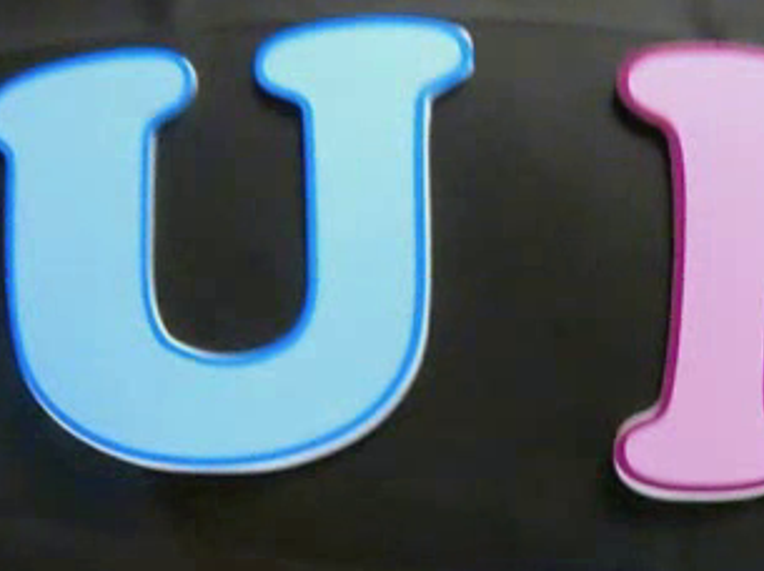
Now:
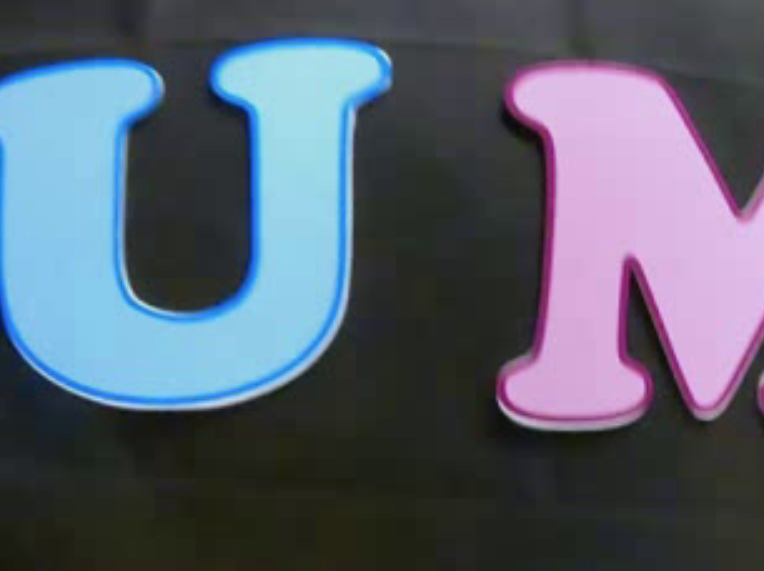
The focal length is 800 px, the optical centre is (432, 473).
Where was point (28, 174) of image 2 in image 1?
[42, 187]
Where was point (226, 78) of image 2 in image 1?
[273, 67]
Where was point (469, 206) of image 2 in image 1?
[578, 223]
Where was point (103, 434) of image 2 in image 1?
[141, 496]
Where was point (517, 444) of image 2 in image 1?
[637, 517]
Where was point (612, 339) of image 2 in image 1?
[757, 388]
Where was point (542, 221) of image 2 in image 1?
[670, 240]
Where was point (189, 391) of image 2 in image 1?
[236, 450]
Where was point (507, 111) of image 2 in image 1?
[621, 103]
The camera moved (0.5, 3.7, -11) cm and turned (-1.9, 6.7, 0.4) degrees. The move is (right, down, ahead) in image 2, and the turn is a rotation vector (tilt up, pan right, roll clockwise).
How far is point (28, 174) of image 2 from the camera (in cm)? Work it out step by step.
In image 1: (42, 187)
Lens distortion: too large to triangulate
Depth ≈ 52.6 cm
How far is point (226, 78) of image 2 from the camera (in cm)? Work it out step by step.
In image 1: (273, 67)
Lens distortion: too large to triangulate
Depth ≈ 51.6 cm
